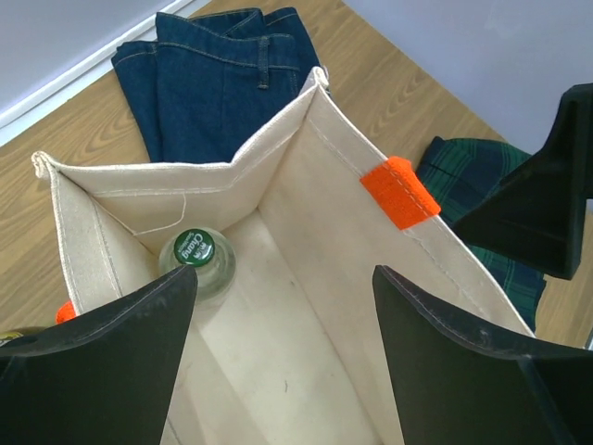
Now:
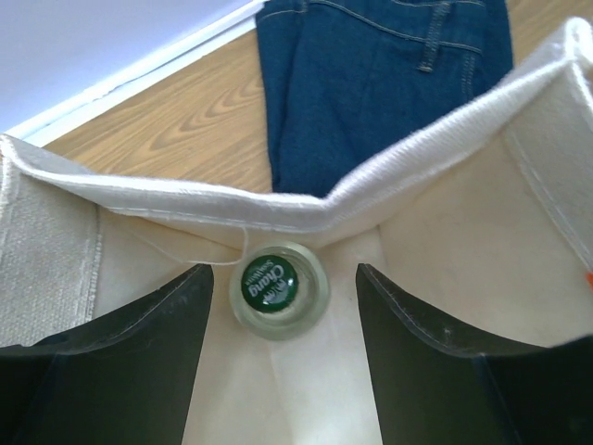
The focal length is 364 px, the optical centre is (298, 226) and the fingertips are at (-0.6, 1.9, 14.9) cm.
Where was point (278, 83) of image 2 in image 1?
[148, 114]
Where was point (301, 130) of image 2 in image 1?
[179, 148]
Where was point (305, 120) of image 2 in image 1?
[180, 139]
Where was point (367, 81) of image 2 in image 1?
[221, 101]
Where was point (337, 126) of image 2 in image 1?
[207, 140]
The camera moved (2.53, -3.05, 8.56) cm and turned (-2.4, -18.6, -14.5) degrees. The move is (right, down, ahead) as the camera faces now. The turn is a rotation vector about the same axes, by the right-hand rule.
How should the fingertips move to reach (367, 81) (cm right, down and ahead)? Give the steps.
Same point in image 1: (221, 101)
Lens distortion: small
Corrected for the turn = (221, 101) rotated by (2.4, 18.6, 14.5) degrees = (375, 83)
Shift in x = 375 - 367 = 8 px, too small to triangulate
Depth by eye: about 34.1 cm
Right of the camera = (x - centre x) * depth / focal length = (367 - 298) * 34.1 / 364 = 6.5 cm
Down from the camera = (y - centre y) * depth / focal length = (81 - 226) * 34.1 / 364 = -13.6 cm
Offset = (right, down, depth) - fingertips = (6.5, -13.6, 34.1) - (-0.6, 1.9, 14.9) = (7.1, -15.5, 19.2) cm
Between the fingers? no
